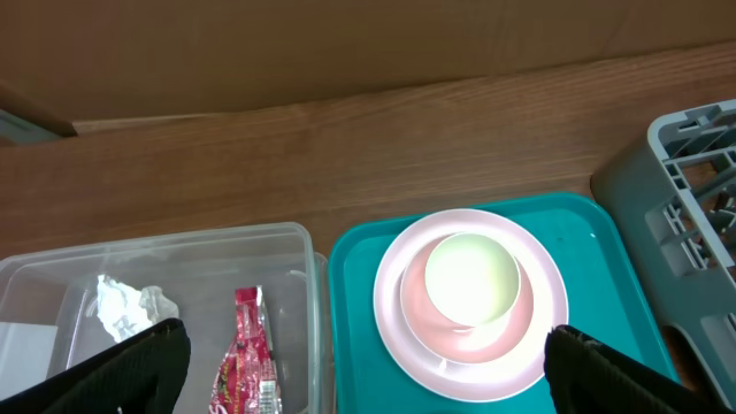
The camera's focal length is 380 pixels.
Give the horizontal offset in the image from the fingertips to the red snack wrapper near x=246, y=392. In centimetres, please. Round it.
left 12 centimetres
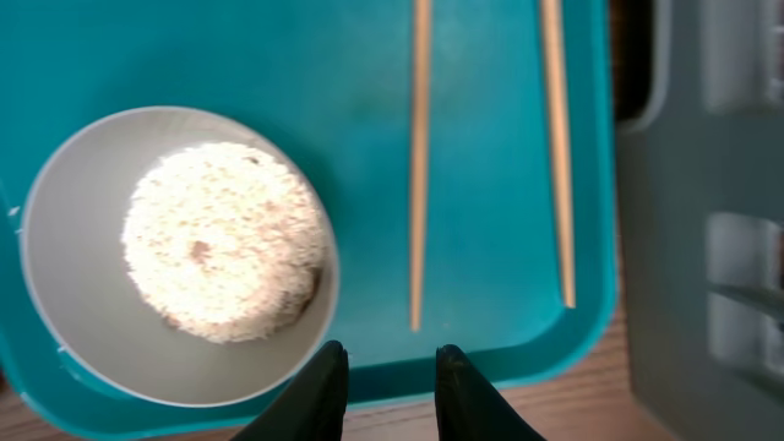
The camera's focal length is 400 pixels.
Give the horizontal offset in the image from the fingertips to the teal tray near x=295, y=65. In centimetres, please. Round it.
left 4 centimetres
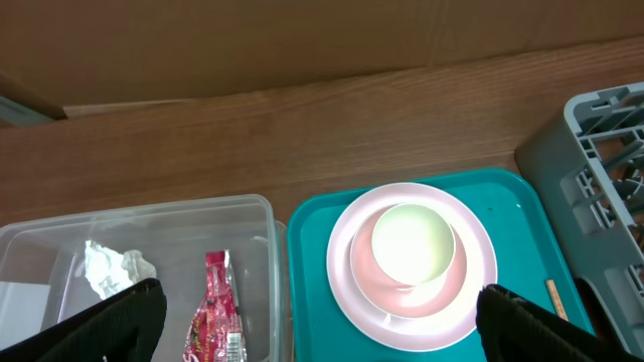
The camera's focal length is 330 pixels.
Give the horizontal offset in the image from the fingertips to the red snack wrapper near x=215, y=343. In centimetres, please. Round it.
left 12 centimetres
